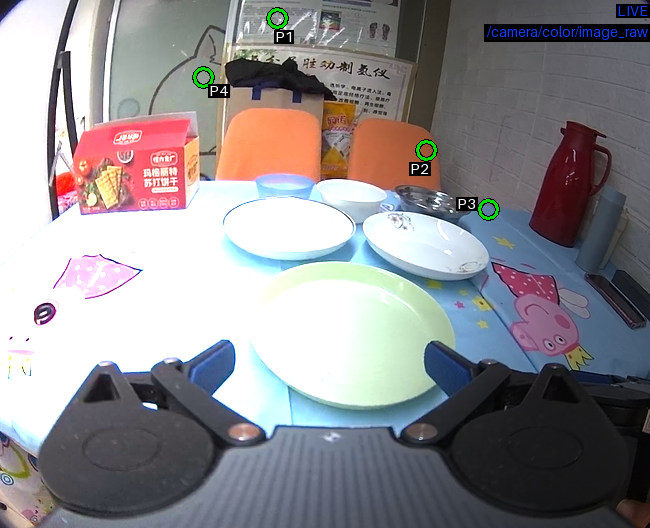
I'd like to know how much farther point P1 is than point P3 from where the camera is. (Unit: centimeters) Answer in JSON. {"value_cm": 37.8}
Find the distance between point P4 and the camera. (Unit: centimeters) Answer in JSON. {"value_cm": 120.3}
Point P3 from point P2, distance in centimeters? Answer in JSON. {"value_cm": 50.8}
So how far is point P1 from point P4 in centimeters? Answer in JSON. {"value_cm": 47.6}
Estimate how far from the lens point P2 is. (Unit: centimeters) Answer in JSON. {"value_cm": 109.3}
